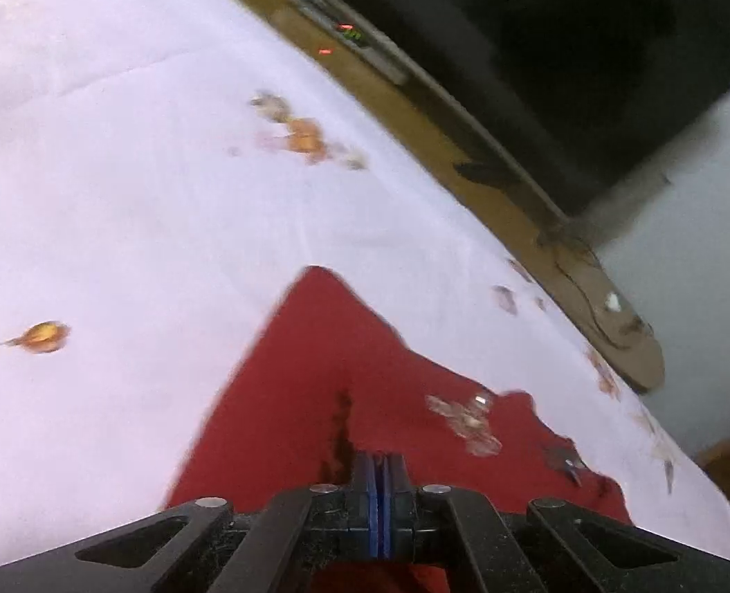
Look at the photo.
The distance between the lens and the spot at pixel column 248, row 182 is 289 mm.
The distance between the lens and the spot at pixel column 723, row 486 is 1217 mm.
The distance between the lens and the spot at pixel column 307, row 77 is 432 mm.
